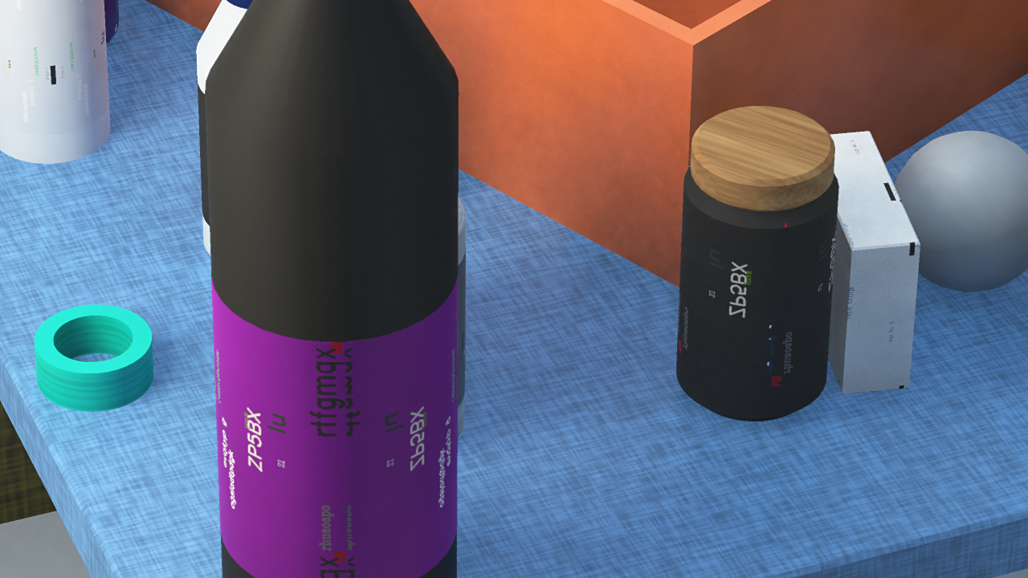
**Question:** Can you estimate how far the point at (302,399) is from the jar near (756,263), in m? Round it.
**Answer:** 0.2 m

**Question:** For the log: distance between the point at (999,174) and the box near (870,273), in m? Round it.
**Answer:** 0.1 m

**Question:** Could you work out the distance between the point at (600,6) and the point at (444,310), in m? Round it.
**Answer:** 0.3 m

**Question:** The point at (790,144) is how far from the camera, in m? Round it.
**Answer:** 1.7 m

